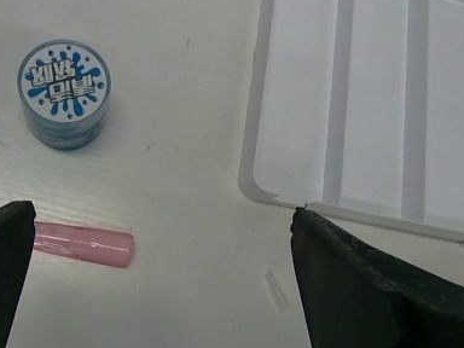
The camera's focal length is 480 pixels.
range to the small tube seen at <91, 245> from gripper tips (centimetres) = 23.1
